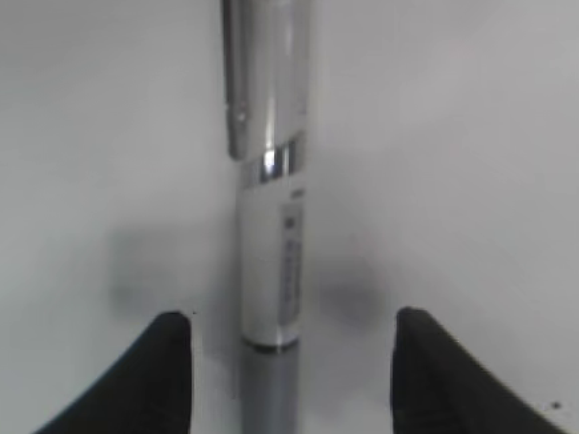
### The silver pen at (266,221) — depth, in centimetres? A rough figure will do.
12 centimetres

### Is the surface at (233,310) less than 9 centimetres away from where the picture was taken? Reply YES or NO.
NO

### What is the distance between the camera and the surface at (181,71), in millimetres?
123 millimetres

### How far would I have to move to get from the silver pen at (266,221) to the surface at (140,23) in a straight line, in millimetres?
44 millimetres

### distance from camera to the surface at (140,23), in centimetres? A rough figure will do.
12 centimetres

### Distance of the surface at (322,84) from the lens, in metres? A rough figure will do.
0.12 metres

